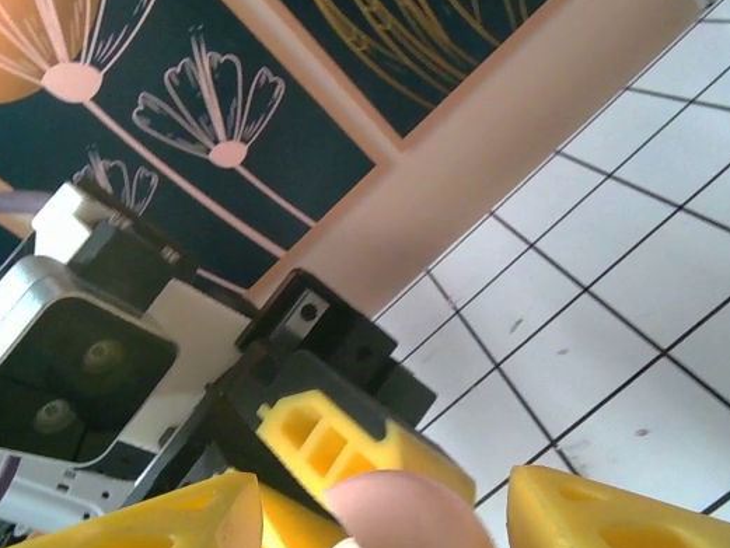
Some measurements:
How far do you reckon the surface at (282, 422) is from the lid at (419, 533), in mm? 63 mm
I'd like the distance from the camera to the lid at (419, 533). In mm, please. 87 mm
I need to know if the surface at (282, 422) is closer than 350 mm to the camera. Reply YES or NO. YES
